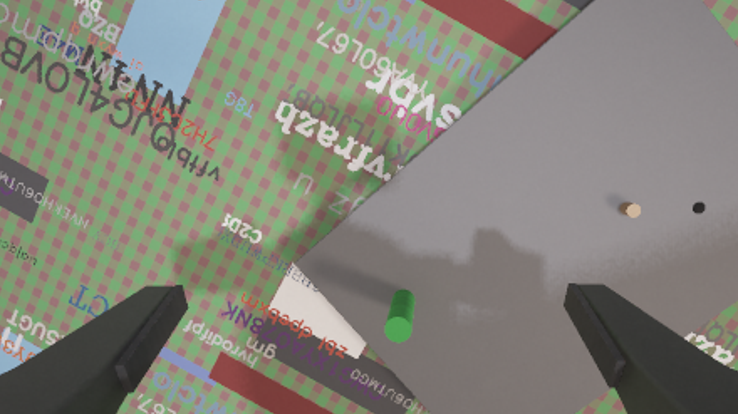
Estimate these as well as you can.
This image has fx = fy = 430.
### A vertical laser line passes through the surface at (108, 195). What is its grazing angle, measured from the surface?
90°

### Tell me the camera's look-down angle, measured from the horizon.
78°

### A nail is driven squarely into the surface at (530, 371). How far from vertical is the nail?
0°

